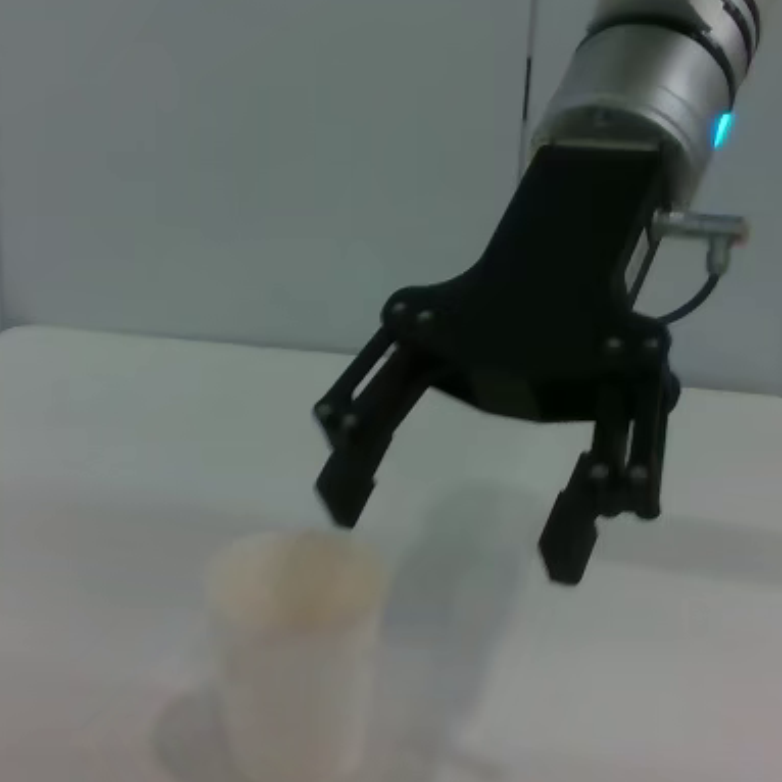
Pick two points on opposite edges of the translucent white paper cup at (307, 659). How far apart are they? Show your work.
Physical size ≈ 5.8 cm
Edges: (217, 659), (372, 659)
Apparent size = 372 − 217 = 155 px
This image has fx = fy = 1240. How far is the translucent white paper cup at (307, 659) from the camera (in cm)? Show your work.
Depth = focal length × physical size ÷ apparent size = 1240 × 5.8 ÷ 155 = 46.4 cm
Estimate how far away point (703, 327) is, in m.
0.880
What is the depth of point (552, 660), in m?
0.569
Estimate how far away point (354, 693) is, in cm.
47.1
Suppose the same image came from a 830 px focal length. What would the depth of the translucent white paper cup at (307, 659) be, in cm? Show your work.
Depth = focal length × physical size ÷ apparent size = 830 × 5.8 ÷ 155 = 31.1 cm
